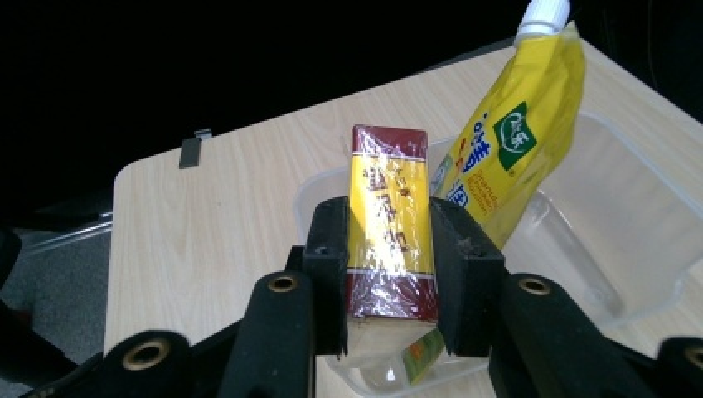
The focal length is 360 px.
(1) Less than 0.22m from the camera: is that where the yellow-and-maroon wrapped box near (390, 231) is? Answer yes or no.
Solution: Yes.
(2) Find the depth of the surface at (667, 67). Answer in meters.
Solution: 1.088
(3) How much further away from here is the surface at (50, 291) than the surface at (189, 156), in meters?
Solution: 0.684
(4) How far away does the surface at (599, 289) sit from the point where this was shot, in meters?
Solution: 0.282
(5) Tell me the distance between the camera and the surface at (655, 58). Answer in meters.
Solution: 1.106
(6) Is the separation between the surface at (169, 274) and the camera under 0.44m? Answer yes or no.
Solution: Yes.
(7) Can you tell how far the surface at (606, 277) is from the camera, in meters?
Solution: 0.286
